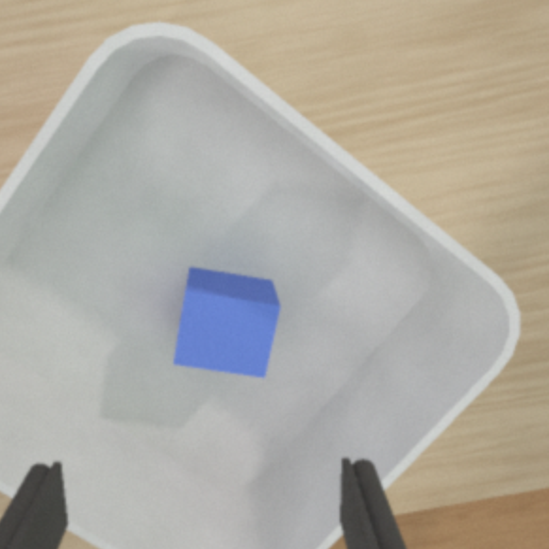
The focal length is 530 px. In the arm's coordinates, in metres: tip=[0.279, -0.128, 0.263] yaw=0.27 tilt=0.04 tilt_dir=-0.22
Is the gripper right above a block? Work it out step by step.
Block: at (227, 323)
Going straight down, the gripper lands at: (210, 263)
Offset right in the image ≈ 0.008 m
Offset up in the image ≈ -0.020 m
Image right, in the arm's axes = (cos(yaw), sin(yaw)) = (cos(0.27), sin(0.27)) = (0.964, 0.267)
Image up, in the arm's axes = (-sin(yaw), cos(yaw)) = (-0.267, 0.964)
Move = offset right · image right + offset up · image up = 0.008 · (0.964, 0.267) + (-0.020) · (-0.267, 0.964) = (0.013, -0.017) m
Goal = tip + move = (0.279, -0.128) + (0.013, -0.017) = (0.292, -0.145) m
Length of the move = √(0.013² + (-0.017)²) = 0.021 m
Lined up (within 0.02 m)? 0.021 ≥ 0.02, so no
